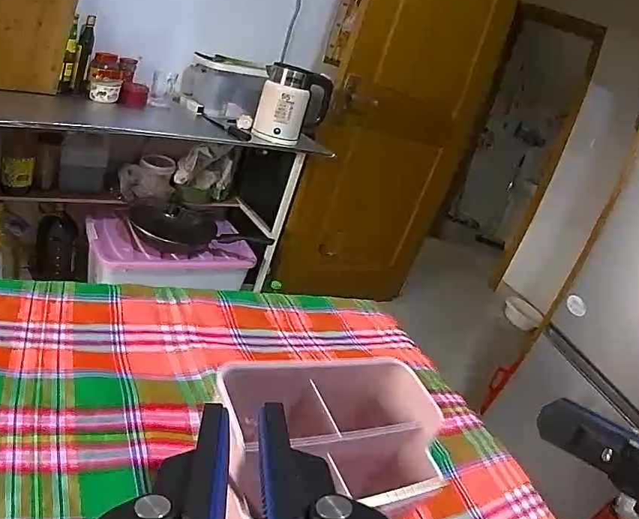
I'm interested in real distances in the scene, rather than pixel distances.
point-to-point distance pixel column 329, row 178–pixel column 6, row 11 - 50.0 inches
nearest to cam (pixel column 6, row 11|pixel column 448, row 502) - pixel column 448, row 502
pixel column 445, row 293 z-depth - 108.4 inches
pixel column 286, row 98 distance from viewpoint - 51.5 inches
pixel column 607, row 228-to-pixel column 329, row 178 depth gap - 26.3 inches
